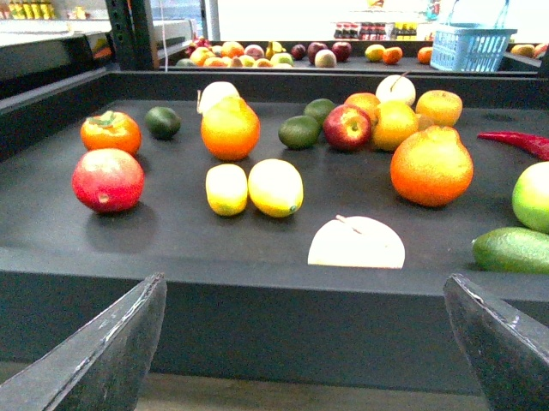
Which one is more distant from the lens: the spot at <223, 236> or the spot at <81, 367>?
spot at <223, 236>
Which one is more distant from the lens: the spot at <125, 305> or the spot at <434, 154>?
spot at <434, 154>
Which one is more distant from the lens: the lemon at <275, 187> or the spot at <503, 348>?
lemon at <275, 187>
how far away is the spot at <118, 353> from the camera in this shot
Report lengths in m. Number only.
0.075
